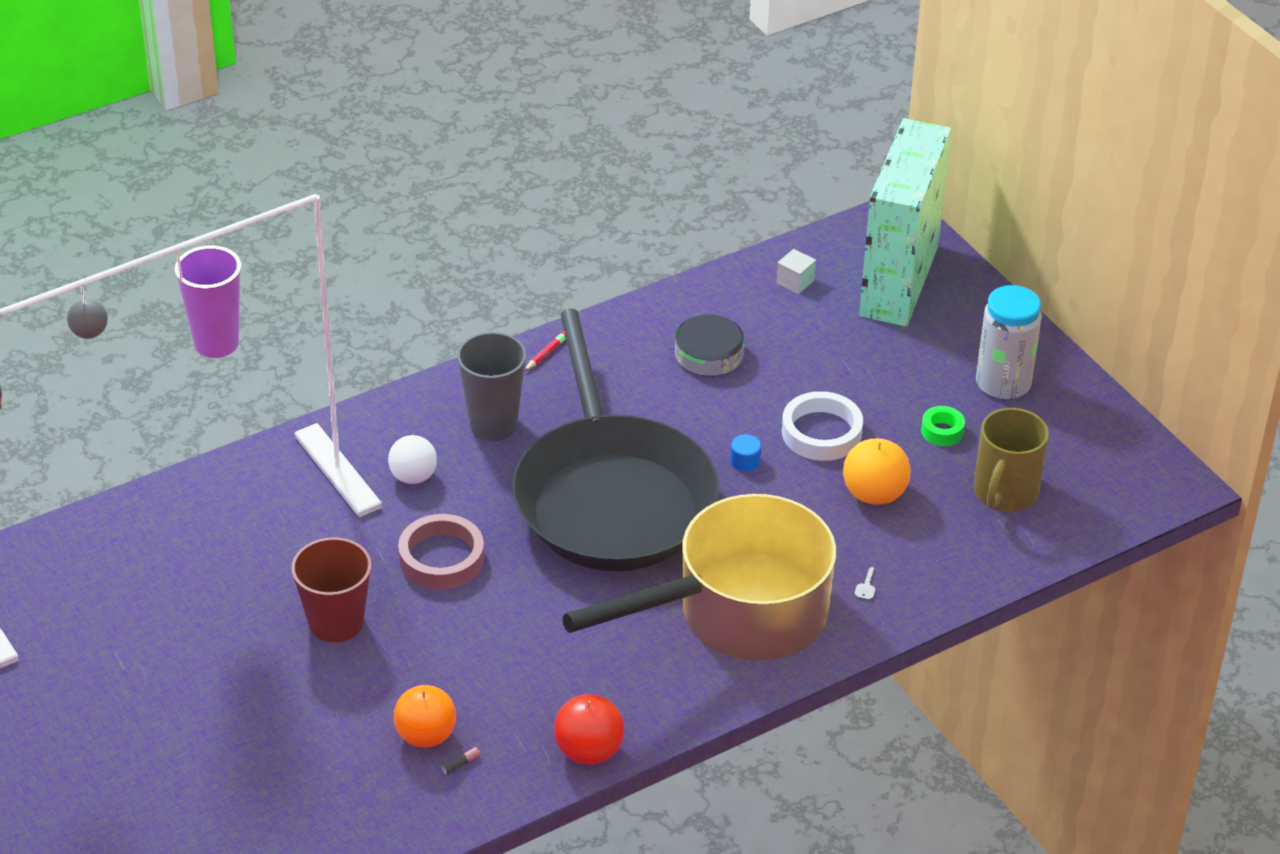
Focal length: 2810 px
Input: what depth is the cup at pixel [333, 587] at
Answer in metres. Number only.
Output: 3.16
Input: Which is nearest the camera out of the battery at pixel [460, 761] and the spot at [476, 117]?
Output: battery at pixel [460, 761]
Input: distance from the cup at pixel [333, 587] to the battery at pixel [460, 761]? Answer in metres. Number only.
Output: 0.28
Input: For this image, determine the depth of the spot at [650, 561]. Answer in metres. Number only.
Output: 3.21
Input: Is the camera more than 7 metres away from the spot at [197, 685]? Return a boolean.
Output: false
Input: How far does the spot at [558, 427] lie from the point of view of this shot? Answer in metres. Number only.
Output: 3.33
Input: At what distance from the camera does the spot at [874, 213] appear? Answer in metres. Number only.
Output: 3.44
